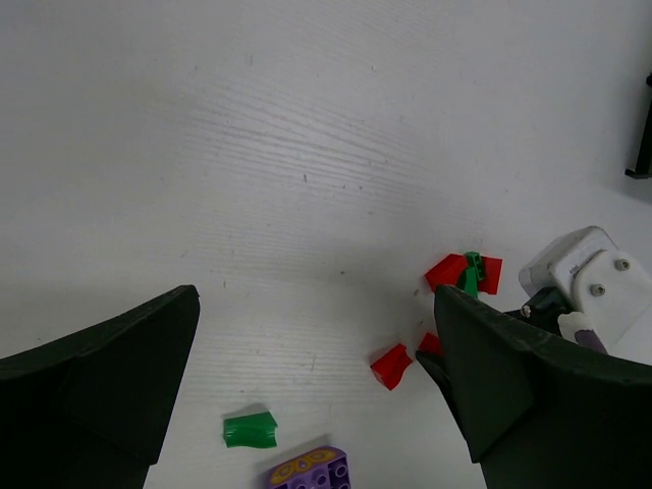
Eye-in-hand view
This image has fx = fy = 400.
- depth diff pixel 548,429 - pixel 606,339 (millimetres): -100
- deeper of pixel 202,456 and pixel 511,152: pixel 511,152
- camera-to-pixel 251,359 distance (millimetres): 270
